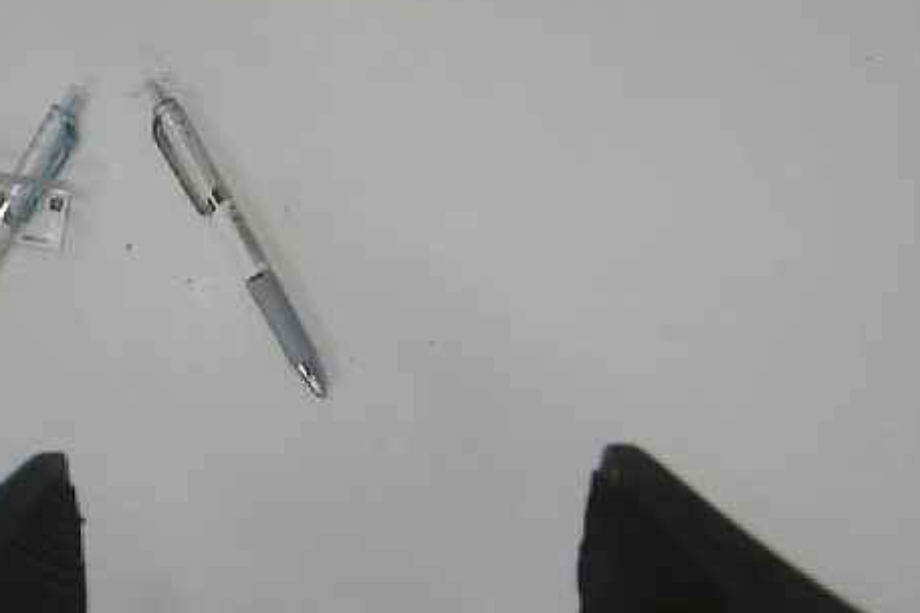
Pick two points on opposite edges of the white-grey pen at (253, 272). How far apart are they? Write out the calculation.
Physical size ≈ 15.0 cm
Edge pixels: (148, 86), (323, 397)
Size in the image = √((323 - 148)² + (397 - 86)²) = 357 px
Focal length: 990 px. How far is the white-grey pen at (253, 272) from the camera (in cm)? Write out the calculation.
Depth = focal length · physical size / size in the image = 990 · 15.0 / 357 = 41.6 cm
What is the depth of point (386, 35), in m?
0.41
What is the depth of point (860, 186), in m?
0.39
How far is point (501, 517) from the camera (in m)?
0.39
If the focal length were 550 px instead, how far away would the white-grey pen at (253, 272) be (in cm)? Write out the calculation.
Depth = focal length · physical size / size in the image = 550 · 15.0 / 357 = 23.1 cm
